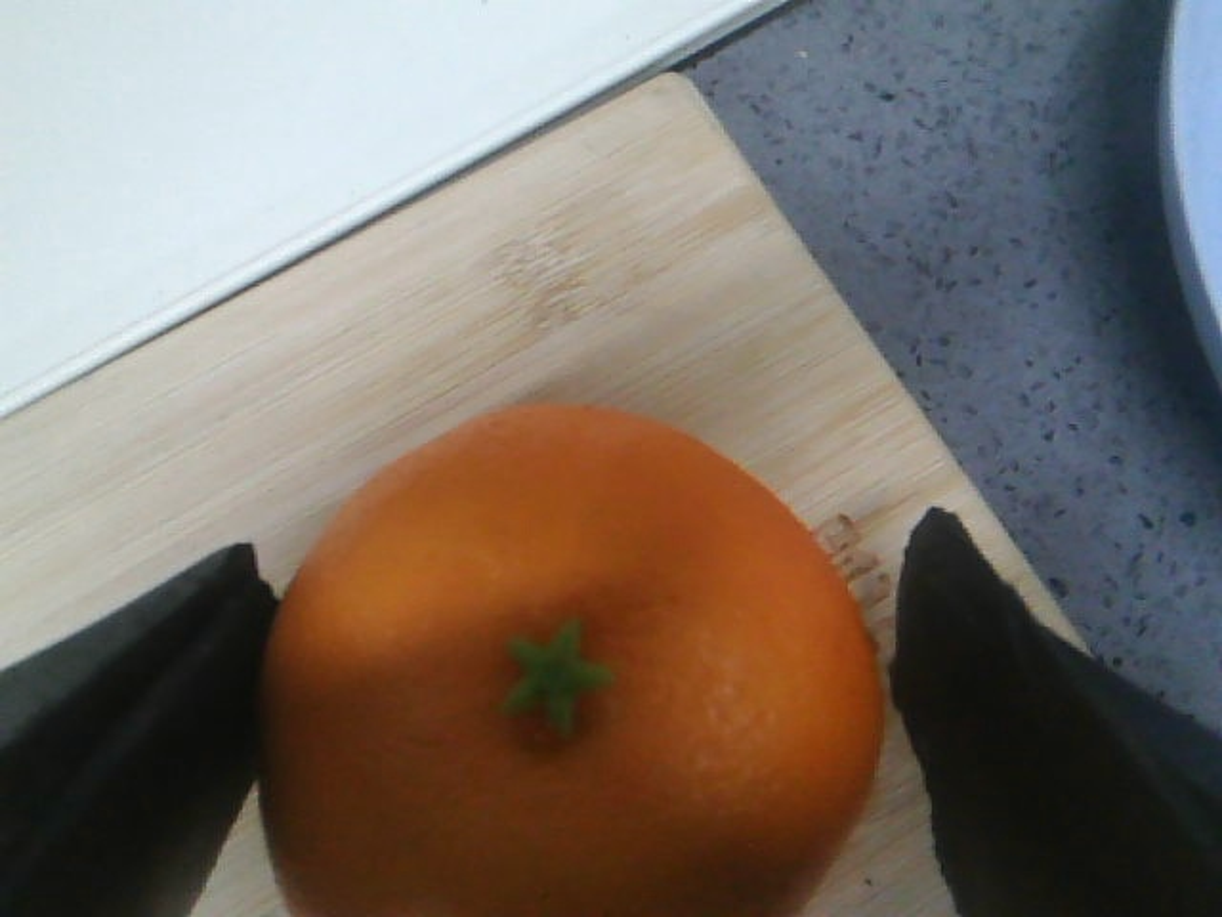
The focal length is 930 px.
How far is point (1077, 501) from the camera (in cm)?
16.7
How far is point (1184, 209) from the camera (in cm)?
15.3
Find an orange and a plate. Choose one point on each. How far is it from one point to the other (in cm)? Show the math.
Orange: pixel (569, 679), depth ≈ 9.1 cm
Plate: pixel (1194, 48), depth ≈ 16.0 cm
Difference across the image ≈ 13.5 cm
Depth difference = 16.0 - 9.1 = 6.9 cm
Total distance = sqrt(difference across the image^2 + depth difference^2) = sqrt(13.5^2 + 6.9^2) = 15.2 cm
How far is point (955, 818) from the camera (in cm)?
9.3
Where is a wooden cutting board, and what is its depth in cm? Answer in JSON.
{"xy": [613, 262], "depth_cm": 16.7}
